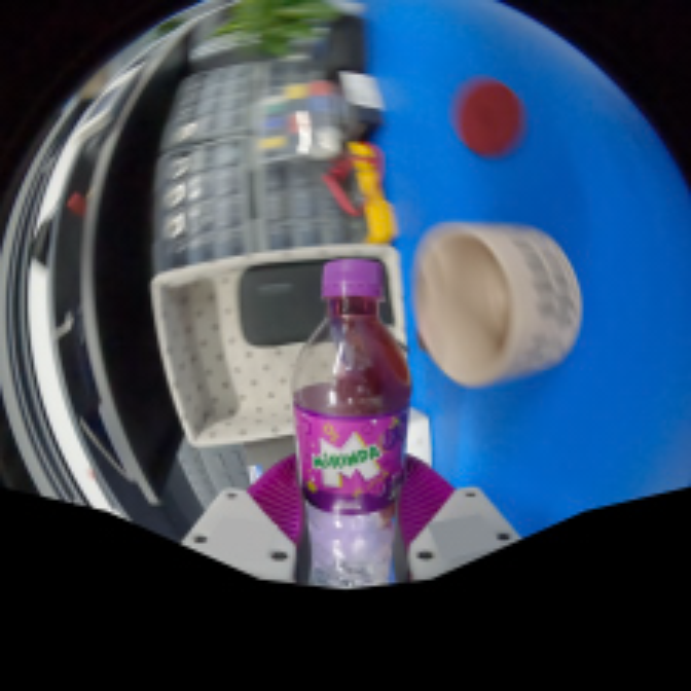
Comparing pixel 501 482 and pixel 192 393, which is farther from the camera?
pixel 192 393

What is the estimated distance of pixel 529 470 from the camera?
0.622 feet

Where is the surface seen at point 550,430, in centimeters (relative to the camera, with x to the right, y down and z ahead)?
(17.0, 7.2, 16.7)

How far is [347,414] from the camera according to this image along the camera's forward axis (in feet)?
0.307

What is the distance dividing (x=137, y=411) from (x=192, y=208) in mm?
349

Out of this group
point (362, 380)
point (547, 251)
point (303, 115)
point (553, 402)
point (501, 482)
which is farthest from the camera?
point (303, 115)

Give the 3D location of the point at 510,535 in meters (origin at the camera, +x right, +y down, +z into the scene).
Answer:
(0.055, 0.064, 0.059)

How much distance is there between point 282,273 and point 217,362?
18.2cm

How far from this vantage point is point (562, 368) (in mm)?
154

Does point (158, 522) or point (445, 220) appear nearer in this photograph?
point (445, 220)

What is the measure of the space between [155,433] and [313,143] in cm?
56.8

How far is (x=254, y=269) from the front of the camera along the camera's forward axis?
0.324 metres

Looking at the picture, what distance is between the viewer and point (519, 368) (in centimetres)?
13.1

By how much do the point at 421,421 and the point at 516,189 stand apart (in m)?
0.317

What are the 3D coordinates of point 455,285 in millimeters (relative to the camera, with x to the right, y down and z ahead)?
(81, -44, 186)

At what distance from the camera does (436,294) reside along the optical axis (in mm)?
186

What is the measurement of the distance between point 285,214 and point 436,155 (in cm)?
27.0

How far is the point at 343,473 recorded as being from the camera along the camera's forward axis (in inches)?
3.80

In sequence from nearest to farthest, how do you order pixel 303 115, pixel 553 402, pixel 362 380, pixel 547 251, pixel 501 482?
pixel 362 380, pixel 547 251, pixel 553 402, pixel 501 482, pixel 303 115

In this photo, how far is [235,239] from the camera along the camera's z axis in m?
0.393

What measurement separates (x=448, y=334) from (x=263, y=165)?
0.411 meters

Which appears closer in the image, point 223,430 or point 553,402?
point 553,402

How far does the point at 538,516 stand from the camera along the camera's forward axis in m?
0.166
